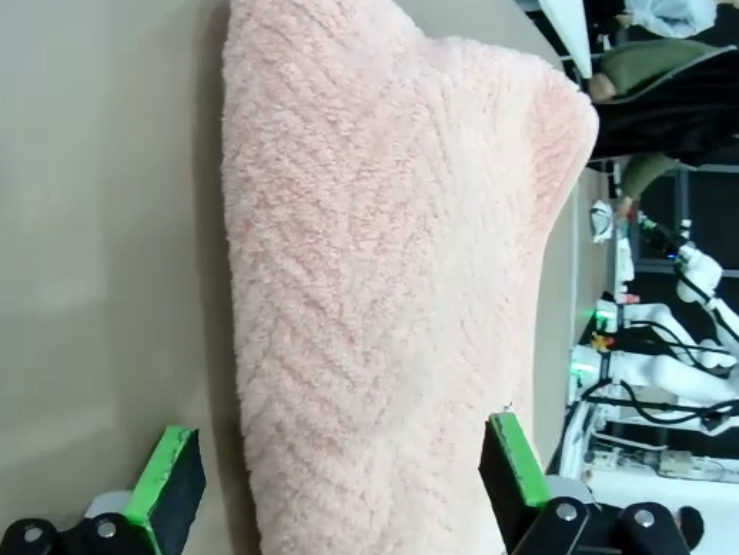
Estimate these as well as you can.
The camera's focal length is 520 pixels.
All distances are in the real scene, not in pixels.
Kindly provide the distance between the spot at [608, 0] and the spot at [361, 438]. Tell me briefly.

~2866 mm

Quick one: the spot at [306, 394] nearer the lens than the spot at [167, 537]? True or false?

False

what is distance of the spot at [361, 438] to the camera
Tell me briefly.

Looks like 141 mm.

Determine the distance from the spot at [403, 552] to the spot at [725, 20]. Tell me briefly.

The distance is about 4984 mm.

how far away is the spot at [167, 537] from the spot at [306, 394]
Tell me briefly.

I'd say 52 mm.

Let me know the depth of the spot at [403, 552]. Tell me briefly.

It's 155 mm away.

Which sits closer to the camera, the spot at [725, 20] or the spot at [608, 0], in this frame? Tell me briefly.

The spot at [608, 0] is in front.

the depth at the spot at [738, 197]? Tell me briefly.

Estimated at 3521 mm.

